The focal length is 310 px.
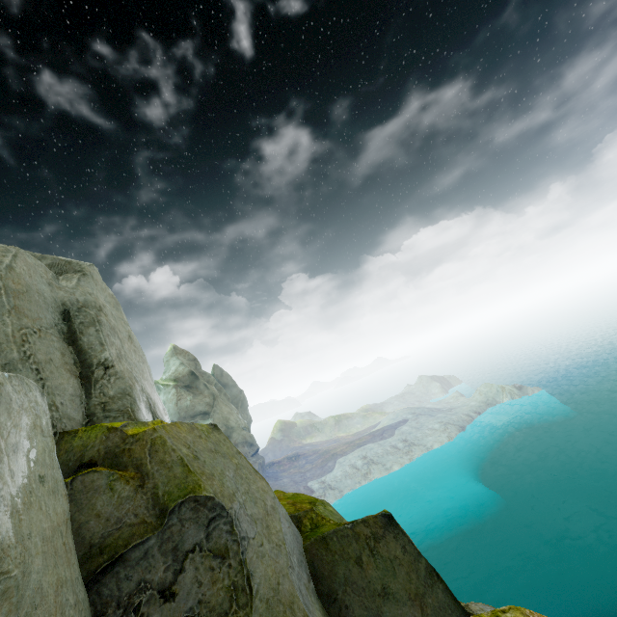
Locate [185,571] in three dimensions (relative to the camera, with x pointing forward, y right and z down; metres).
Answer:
(6.28, -2.50, 5.35)

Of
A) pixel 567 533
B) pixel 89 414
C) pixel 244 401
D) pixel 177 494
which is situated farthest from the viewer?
pixel 244 401

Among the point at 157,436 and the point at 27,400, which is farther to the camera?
the point at 157,436

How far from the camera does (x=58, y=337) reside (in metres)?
10.1

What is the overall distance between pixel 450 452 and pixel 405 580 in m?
43.9

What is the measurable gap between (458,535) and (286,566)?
35760mm

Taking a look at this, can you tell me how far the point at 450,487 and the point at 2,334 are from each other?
145 feet

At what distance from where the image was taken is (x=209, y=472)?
306 inches

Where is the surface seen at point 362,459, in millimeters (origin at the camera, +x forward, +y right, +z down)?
(49344, 8712, 24132)

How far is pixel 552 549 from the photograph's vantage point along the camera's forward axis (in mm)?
31500

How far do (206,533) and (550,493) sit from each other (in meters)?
54.2

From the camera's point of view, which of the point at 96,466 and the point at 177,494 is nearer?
the point at 177,494

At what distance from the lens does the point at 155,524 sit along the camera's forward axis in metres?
6.39

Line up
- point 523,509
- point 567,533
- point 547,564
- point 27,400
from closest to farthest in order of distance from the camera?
point 27,400
point 547,564
point 567,533
point 523,509

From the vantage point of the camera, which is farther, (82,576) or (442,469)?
(442,469)

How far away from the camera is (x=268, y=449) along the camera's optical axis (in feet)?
239

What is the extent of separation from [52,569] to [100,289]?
1263cm

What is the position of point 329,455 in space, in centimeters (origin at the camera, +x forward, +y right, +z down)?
(5466, 367, 2605)

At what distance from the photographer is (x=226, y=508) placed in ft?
23.5

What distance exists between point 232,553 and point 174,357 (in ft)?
195

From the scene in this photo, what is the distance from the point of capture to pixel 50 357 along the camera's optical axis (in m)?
9.27

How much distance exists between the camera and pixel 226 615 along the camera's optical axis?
19.8 feet

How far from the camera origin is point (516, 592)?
29.6m
